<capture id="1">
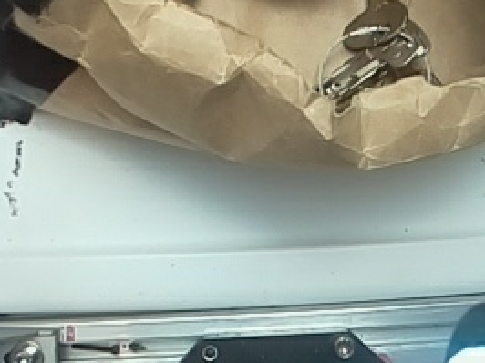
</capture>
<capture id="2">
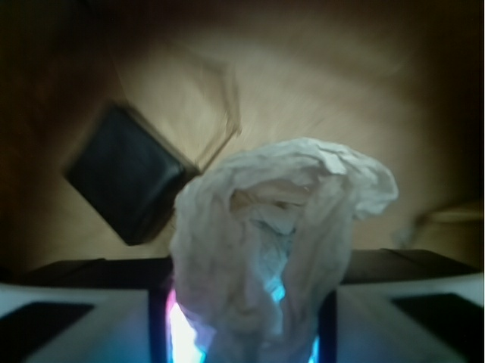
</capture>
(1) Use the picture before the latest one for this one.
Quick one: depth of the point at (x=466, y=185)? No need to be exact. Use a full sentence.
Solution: From the look of it, the point at (x=466, y=185) is 12 inches from the camera.
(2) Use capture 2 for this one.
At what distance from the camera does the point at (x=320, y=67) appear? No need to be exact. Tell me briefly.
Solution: The point at (x=320, y=67) is at a depth of 5 inches.
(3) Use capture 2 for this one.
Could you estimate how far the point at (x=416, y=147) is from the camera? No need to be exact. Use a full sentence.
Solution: The distance between the lens and the point at (x=416, y=147) is 5 inches.
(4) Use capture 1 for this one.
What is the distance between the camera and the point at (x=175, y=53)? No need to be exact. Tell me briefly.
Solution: The camera depth at the point at (x=175, y=53) is 8 inches.
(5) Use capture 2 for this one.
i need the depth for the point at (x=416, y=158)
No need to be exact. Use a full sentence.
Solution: The photo places the point at (x=416, y=158) at a depth of 5 inches.
